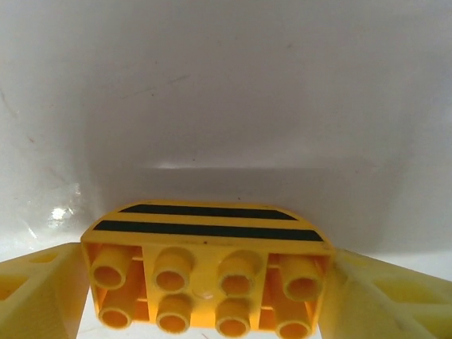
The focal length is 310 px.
Query: How distant is the orange-yellow lego located at (235, 269) from the gripper fingertips? No need to be exact. Tell me briefly.
Result: About 20 millimeters straight-line.
